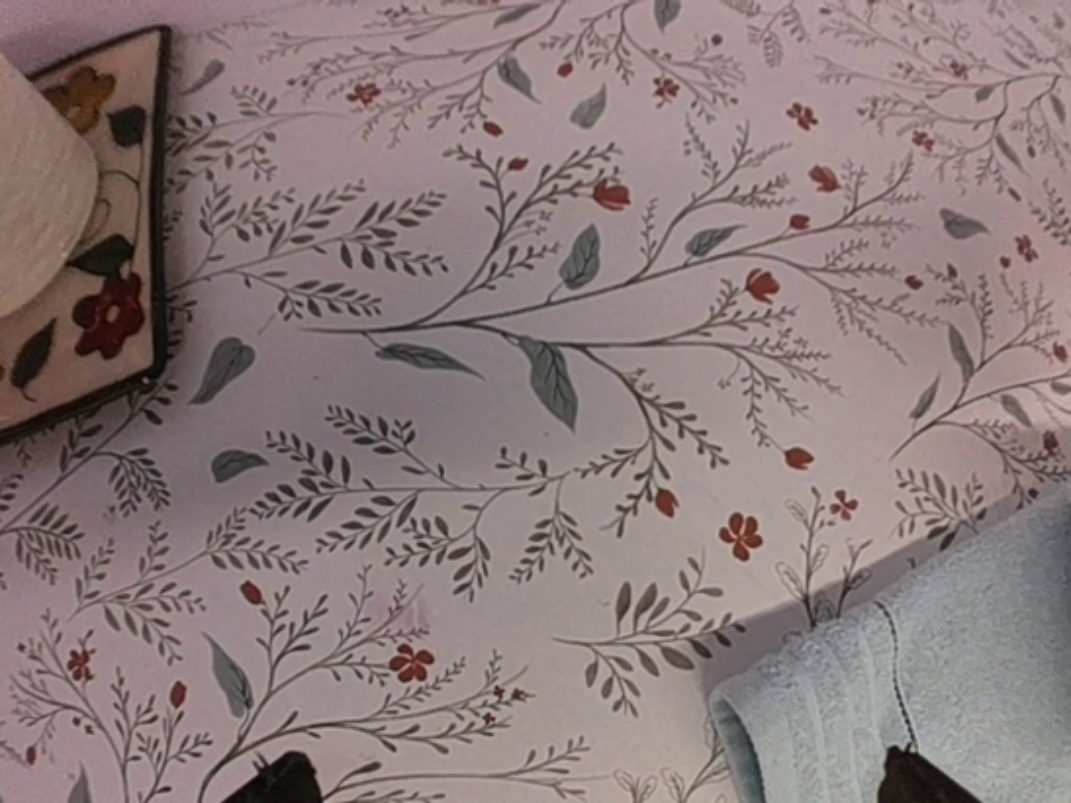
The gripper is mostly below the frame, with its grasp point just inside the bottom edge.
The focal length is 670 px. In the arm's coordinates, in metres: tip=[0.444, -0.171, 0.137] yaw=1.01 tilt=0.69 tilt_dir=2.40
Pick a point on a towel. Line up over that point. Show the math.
Towel: pixel (981, 664)
Where the gripper would land: (544, 696)
Offset right in the image ≈ 0.183 m
Offset up in the image ≈ -0.001 m
Image right, in the arm's axes = (cos(yaw), sin(yaw)) = (cos(1.01), sin(1.01)) = (0.532, 0.847)
Image up, in the arm's axes = (-sin(yaw), cos(yaw)) = (-0.847, 0.532)
Move = offset right * image right + offset up * image up = 0.183 * (0.532, 0.847) + (-0.001) * (-0.847, 0.532) = (0.098, 0.154) m
Target = tip + move = (0.444, -0.171) + (0.098, 0.154) = (0.542, -0.017) m
Distance to move = sqrt(0.098^2 + 0.154^2) = 0.183 m
Lined up before moving (within 0.02 m)? 0.183 >= 0.02, so no
